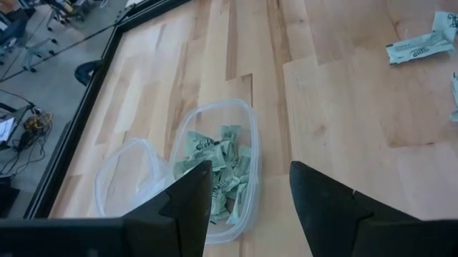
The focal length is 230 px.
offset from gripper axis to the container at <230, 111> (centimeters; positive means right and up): (-1.2, -2.8)
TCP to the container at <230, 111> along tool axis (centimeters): 20.8
